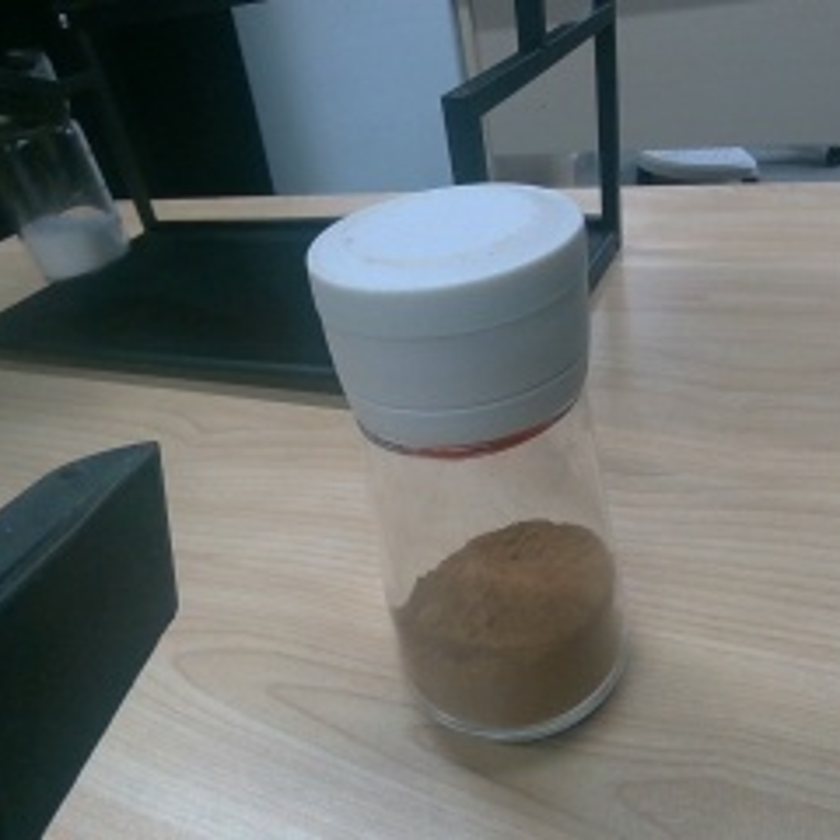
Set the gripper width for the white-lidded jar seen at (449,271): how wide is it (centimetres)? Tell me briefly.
Just about 4.9 cm.

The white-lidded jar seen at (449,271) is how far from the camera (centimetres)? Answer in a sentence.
That's 13.0 cm.

